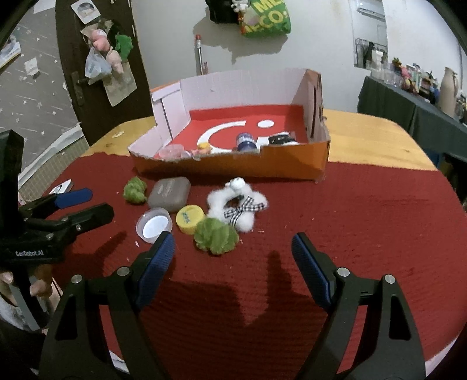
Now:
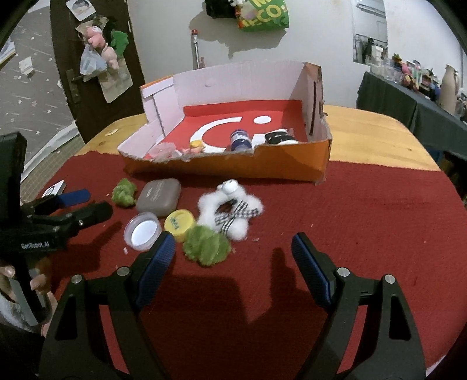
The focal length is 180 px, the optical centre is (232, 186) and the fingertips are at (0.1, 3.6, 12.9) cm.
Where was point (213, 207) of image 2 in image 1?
[221, 202]
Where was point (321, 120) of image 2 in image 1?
[321, 124]
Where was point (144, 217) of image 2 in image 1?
[155, 212]
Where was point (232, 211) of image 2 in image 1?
[239, 205]
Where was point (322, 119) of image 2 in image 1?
[321, 122]
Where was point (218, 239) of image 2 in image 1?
[228, 230]
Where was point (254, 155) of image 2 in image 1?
[260, 154]
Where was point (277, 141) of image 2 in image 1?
[280, 143]
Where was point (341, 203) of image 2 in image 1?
[339, 200]
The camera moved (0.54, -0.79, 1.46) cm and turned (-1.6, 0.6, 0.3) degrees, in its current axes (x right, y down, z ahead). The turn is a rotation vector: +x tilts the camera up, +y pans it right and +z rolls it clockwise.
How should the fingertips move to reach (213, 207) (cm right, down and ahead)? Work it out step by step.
In image 1: (221, 202)
Lens distortion: small
Without the rotation = (221, 202) rotated by (1.6, -0.6, -0.3) degrees = (219, 197)
Shift in y = 197 - 207 = -10 px
Pixels from centre = 197 - 186 = 11 px
Depth = (focal length * move down - pixels from centre * move ahead) / shift = (180 * (-0.79) - 11 * 1.46) / (-10) = (-142.2 - 16.06) / (-10) = -158.26 / (-10) = 15.8 cm
Right of the camera = (x - centre x) * depth / focal length = (213 - 232) * 15.8 / 180 = -1.7 cm
Down from the camera = (y - centre y) * depth / focal length = (207 - 186) * 15.8 / 180 = 1.8 cm
Offset = (right, down, depth) - fingertips = (-1.7, 1.8, 15.8) - (0.1, 3.6, 12.9) = (-1.8, -1.8, 2.9) cm
If I closed now, would that point be between the fingertips? no
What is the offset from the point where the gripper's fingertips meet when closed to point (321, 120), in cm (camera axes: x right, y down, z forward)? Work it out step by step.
In image 1: (321, 124)
Lens distortion: too large to triangulate
Depth by eye ≈ 18.5 cm
Right of the camera ≈ 10.6 cm
Down from the camera ≈ -7.9 cm
Offset = (right, down, depth) - fingertips = (10.6, -7.9, 18.5) - (0.1, 3.6, 12.9) = (10.5, -11.5, 5.6) cm
If I closed now, would that point be between the fingertips? no
